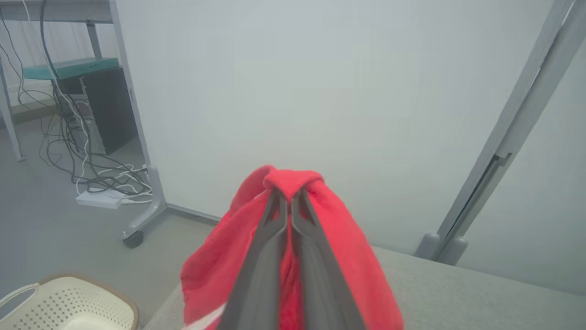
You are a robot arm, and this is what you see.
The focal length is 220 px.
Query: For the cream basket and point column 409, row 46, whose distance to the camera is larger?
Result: the cream basket
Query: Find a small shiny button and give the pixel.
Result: not in the image
